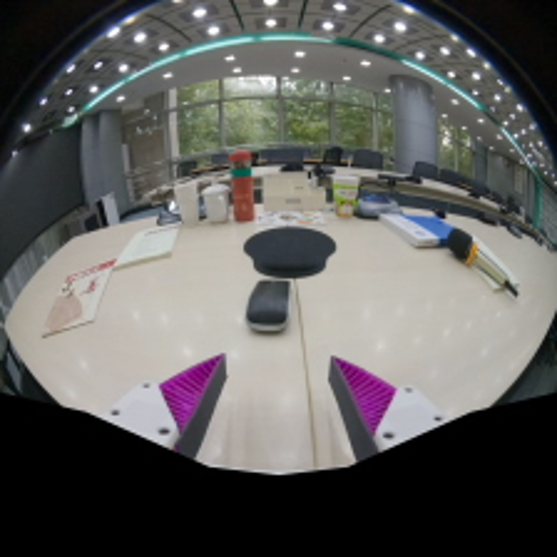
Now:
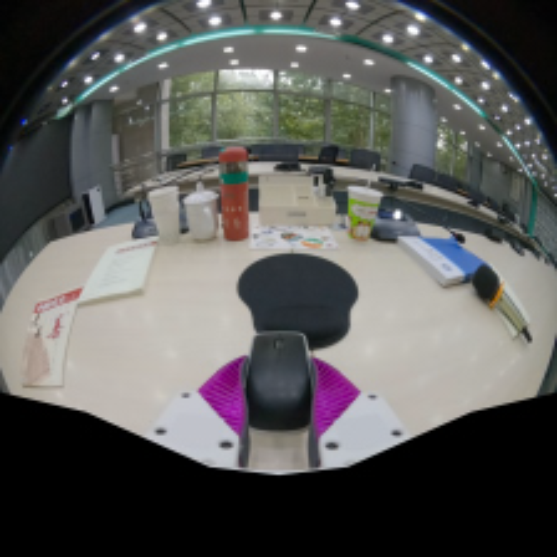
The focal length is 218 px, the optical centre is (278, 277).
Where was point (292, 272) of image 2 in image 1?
[285, 237]
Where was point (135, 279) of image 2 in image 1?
[164, 247]
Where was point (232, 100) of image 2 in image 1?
[238, 107]
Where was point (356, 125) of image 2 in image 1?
[361, 127]
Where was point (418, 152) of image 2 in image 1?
[421, 150]
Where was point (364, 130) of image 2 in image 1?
[370, 131]
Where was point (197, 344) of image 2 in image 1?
[212, 278]
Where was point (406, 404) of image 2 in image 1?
[369, 315]
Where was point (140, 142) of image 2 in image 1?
[151, 151]
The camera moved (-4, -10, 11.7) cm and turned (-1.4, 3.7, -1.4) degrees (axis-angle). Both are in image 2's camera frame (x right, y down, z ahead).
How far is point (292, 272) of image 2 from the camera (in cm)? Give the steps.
Same point in image 1: (285, 237)
Lens distortion: small
Corrected for the turn = (285, 237) rotated by (1.4, -3.7, 1.4) degrees = (272, 231)
Disparity in y = 231 - 272 = -41 px
Pixels from centre = 231 - 277 = -46 px
Depth = (focal length · move down - pixels from centre · move ahead) / disparity = (218 · (-10) - (-46) · 11.7) / (-41) = (-2180 - (-538.2)) / (-41) = -1641.8 / (-41) = 40.0 cm
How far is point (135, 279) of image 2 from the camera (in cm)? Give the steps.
Same point in image 1: (164, 247)
Lens distortion: too large to triangulate
Estimated depth ≈ 36.2 cm
